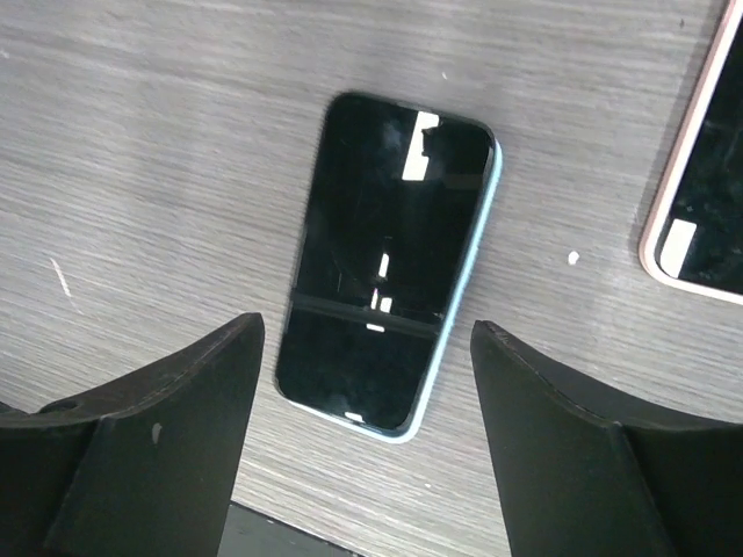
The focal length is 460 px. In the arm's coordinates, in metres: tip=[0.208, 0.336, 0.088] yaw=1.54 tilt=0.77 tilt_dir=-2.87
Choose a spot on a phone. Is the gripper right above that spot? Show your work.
Phone: at (406, 174)
Spot straight below the gripper: (400, 301)
Gap right in the picture ≈ 0.001 m
Gap up in the picture ≈ 0.055 m
Picture right, in the arm's axes = (cos(yaw), sin(yaw)) = (cos(1.54), sin(1.54)) = (0.031, 1.000)
Picture up, in the arm's axes = (-sin(yaw), cos(yaw)) = (-1.000, 0.031)
Move = gap right * picture right + gap up * picture up = 0.001 * (0.031, 1.000) + 0.055 * (-1.000, 0.031) = (-0.055, 0.003) m
New position = tip + move = (0.208, 0.336) + (-0.055, 0.003) = (0.153, 0.339) m
Length of the move = sqrt((-0.055)^2 + 0.003^2) = 0.055 m
Lined up (within 0.02 m)? 0.055 >= 0.02, so no
